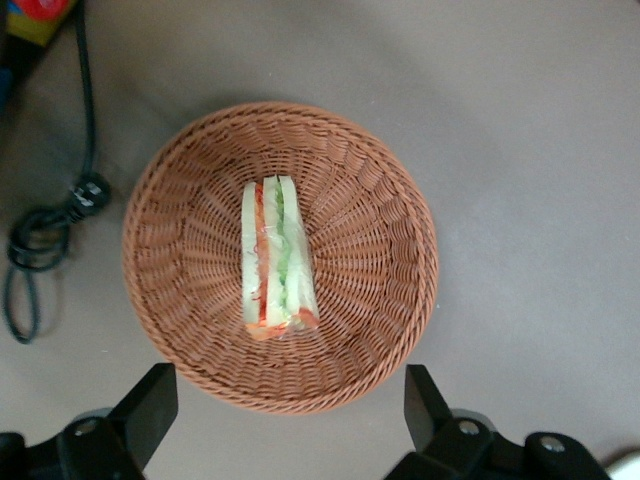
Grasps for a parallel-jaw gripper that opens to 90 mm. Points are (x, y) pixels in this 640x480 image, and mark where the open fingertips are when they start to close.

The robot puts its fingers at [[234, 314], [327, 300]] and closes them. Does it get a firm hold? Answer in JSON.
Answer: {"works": true}

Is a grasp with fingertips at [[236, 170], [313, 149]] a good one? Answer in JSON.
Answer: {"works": false, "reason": "misses"}

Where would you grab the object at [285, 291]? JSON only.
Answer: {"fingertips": [[229, 301], [323, 284]]}

